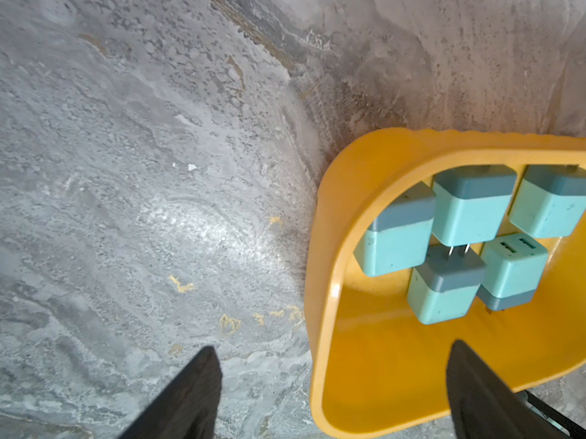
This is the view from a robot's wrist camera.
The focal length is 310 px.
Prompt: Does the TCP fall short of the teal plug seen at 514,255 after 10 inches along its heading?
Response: No

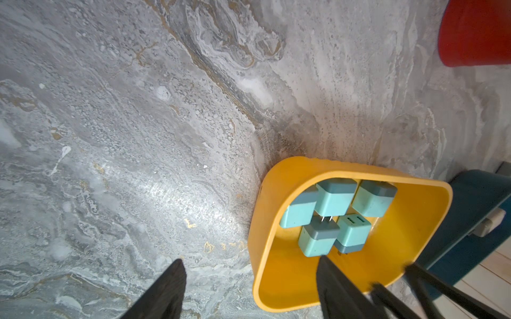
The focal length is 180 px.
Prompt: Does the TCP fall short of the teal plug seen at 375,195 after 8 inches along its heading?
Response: No

